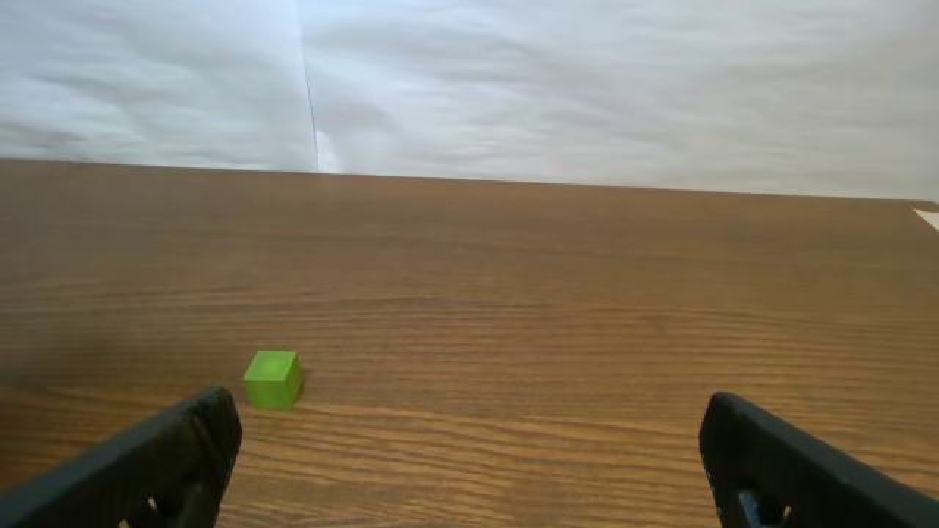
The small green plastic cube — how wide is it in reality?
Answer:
Close to 1.4 inches.
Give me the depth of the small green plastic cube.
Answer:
Close to 11.8 inches.
